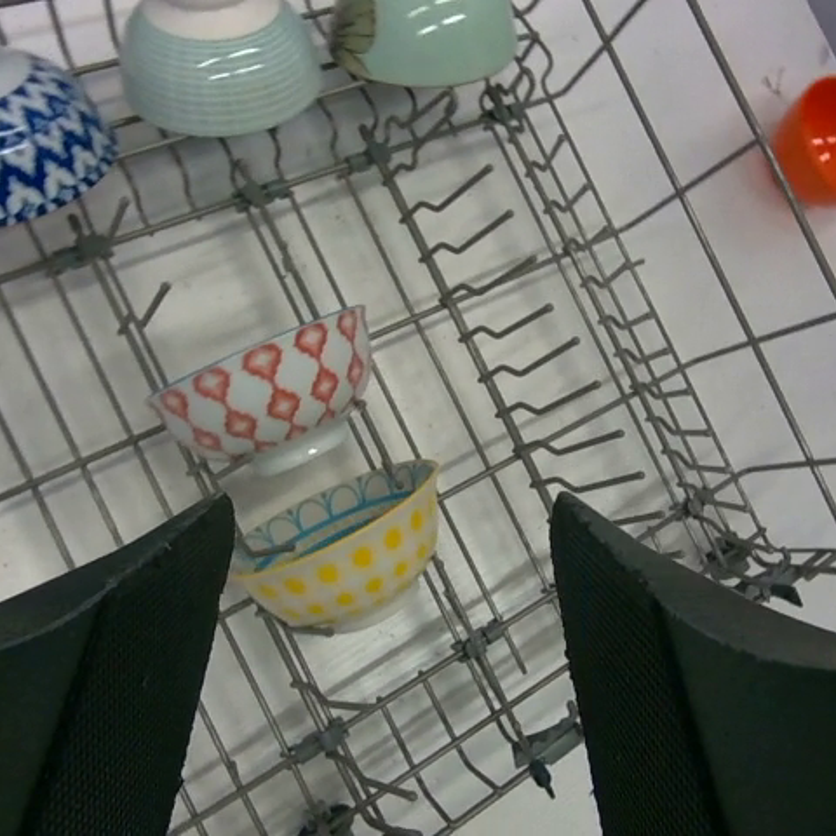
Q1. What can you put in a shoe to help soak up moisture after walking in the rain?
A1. Crumpled newspaper

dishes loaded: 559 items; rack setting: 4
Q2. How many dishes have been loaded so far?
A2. So far, 559 items have been loaded.

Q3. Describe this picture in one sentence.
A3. A gripper with two dark jaws is held over a metal dish rack holding several patterned bowls, with something orange off to the right.

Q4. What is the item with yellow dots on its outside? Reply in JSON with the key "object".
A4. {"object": "bowl"}

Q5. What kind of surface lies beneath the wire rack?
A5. The rack is over a plain white surface.

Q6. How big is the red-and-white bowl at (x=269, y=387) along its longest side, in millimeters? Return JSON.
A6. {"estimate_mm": 91}

